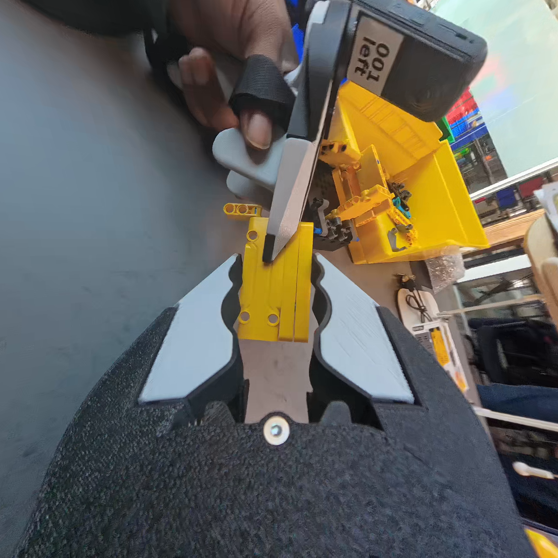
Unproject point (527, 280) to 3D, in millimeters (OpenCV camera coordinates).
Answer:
(3488, 22, 3288)

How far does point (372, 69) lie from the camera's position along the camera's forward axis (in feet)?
0.54

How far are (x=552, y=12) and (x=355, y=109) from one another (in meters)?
5.57

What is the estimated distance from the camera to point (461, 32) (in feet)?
0.45

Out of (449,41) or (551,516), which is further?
(551,516)

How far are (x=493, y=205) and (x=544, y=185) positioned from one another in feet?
15.29

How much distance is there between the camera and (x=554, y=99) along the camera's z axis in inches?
112.60

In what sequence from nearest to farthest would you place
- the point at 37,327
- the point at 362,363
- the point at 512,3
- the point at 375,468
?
the point at 375,468
the point at 362,363
the point at 37,327
the point at 512,3

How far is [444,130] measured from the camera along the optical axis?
1.700ft

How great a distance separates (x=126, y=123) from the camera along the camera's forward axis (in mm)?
151

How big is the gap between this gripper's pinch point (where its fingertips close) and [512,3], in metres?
6.00

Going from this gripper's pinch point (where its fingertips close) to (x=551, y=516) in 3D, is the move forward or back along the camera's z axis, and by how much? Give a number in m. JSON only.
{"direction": "forward", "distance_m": 1.109}

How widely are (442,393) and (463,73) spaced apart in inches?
7.23

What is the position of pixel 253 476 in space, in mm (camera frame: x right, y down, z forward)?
(-5, 38, 45)

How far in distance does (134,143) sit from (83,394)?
0.15 meters

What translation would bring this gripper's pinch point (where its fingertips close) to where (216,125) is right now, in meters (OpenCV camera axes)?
(-0.044, -0.095, 0.013)

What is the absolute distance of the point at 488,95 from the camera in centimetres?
337.1

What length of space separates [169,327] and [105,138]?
0.13 meters

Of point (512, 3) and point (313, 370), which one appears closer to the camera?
point (313, 370)

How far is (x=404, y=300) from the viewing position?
0.35m

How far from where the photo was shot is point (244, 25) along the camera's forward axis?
12.7cm

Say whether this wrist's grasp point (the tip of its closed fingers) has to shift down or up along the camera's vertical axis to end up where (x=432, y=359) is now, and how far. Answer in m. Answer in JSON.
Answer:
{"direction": "down", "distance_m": 0.039}

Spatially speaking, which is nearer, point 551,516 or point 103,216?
point 103,216

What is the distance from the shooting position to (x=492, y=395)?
4.854ft

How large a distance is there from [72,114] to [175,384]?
6.45 inches

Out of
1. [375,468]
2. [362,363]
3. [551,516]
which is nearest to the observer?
[375,468]

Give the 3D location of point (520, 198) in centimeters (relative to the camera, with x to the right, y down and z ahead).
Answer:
(342.8, -113.8, 332.9)
